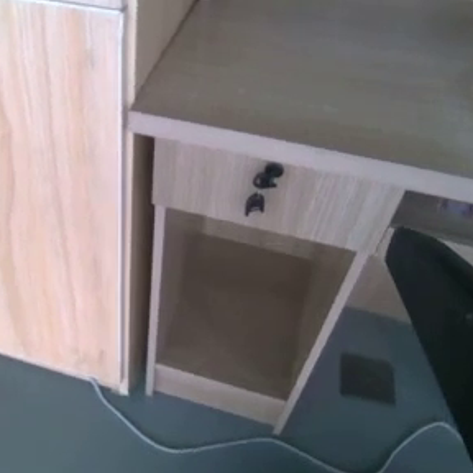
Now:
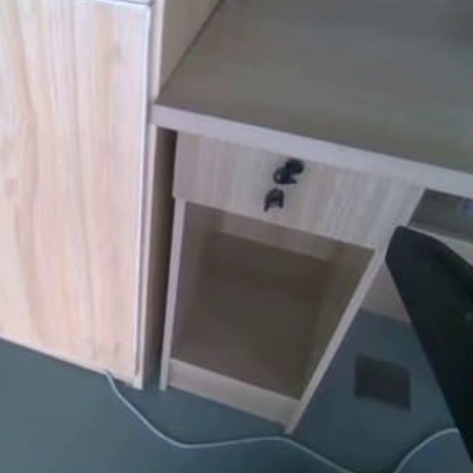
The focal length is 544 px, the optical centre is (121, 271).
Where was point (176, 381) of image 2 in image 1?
[162, 386]
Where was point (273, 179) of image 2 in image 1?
[253, 184]
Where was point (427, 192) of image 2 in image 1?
[407, 194]
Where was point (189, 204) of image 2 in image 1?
[169, 210]
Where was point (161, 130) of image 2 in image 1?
[138, 137]
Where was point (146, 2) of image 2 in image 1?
[119, 7]
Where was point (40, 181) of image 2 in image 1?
[16, 190]
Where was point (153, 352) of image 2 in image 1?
[138, 358]
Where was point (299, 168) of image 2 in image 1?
[279, 172]
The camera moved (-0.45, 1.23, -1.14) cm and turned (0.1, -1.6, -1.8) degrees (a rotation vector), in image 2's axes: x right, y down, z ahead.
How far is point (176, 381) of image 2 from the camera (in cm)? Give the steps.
Same point in image 1: (162, 386)
Lens distortion: small
Without the rotation = (162, 386) rotated by (-0.1, 1.6, 1.8) degrees = (174, 389)
Parallax in y = 389 − 381 = 8 px, too small to triangulate
Depth ≈ 103.8 cm
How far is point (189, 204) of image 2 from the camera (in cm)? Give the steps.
Same point in image 1: (169, 210)
Lens distortion: small
Without the rotation = (169, 210) rotated by (-0.1, 1.6, 1.8) degrees = (186, 213)
Parallax in y = 213 − 204 = 9 px, too small to triangulate
Depth ≈ 71.7 cm
